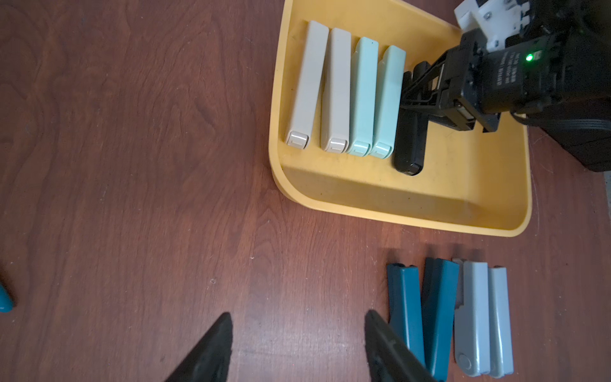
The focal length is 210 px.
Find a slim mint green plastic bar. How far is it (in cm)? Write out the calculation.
Position in the image: (391, 65)
Edge pixels: (379, 157), (394, 46)
Apparent span = √((394 - 379)² + (157 - 46)²) = 112 px
True span ≈ 14.6 cm
Distance = focal length × true span / apparent span = 210 × 14.6 / 112 = 27.4 cm
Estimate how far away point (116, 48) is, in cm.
22.5
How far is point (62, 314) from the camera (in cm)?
18.7
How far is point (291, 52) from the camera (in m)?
0.275
